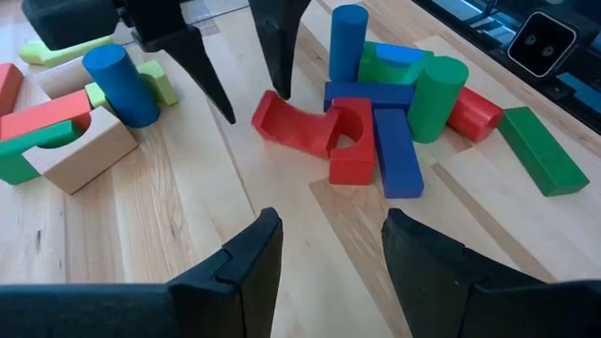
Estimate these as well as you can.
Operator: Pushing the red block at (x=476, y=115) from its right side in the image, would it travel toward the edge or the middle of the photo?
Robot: the middle
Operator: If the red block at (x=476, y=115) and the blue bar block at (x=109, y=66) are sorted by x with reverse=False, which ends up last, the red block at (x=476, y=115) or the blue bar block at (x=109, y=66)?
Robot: the red block
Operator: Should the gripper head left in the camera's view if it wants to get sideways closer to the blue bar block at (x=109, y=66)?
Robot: yes
